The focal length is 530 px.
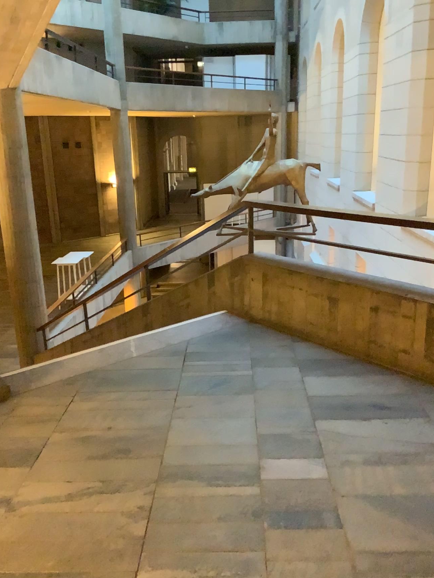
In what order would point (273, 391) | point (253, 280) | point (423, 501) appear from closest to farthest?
point (423, 501), point (273, 391), point (253, 280)

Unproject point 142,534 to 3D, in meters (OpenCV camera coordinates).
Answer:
(-0.28, 0.93, 2.07)

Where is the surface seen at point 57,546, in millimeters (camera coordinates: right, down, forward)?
(-595, 961, 2028)

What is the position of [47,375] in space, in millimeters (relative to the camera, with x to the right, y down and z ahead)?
(-1072, 551, 3401)

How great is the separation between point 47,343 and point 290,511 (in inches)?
95.3

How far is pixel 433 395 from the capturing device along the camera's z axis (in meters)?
2.99

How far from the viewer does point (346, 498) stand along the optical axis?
87.1 inches

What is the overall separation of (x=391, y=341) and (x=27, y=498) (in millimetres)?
2238

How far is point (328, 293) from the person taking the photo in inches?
146

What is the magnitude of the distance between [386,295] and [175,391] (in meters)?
1.42

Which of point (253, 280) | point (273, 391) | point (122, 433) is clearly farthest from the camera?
point (253, 280)

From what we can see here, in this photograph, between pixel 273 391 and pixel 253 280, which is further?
pixel 253 280

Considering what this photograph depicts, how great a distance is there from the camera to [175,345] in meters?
3.83

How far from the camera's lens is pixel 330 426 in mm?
2750

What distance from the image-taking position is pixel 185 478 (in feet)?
7.82

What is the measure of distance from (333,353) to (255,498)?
1634 millimetres

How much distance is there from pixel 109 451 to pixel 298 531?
999 millimetres

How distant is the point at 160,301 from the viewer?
4.94 meters

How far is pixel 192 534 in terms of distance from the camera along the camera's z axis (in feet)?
6.75

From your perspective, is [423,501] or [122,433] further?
[122,433]

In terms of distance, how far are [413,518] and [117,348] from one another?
2323 millimetres

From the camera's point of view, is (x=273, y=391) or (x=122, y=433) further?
(x=273, y=391)

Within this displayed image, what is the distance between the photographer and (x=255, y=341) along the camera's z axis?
3895 mm
